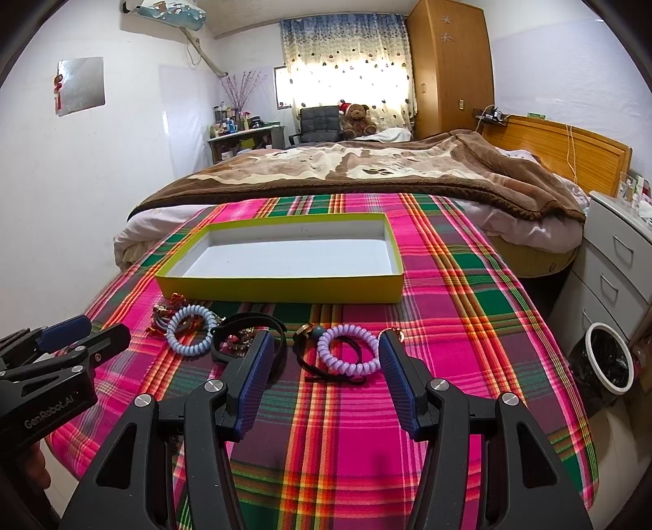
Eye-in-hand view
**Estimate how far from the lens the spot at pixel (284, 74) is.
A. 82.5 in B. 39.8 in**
A.

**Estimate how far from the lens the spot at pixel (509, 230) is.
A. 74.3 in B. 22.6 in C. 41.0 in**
B.

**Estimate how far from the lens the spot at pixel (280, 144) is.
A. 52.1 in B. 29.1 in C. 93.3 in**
C.

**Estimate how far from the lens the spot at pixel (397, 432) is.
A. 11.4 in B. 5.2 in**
B.

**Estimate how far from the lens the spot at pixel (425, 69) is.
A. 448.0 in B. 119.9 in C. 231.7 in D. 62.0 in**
D.

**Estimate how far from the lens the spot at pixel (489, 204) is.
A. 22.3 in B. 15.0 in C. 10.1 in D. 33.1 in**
A.

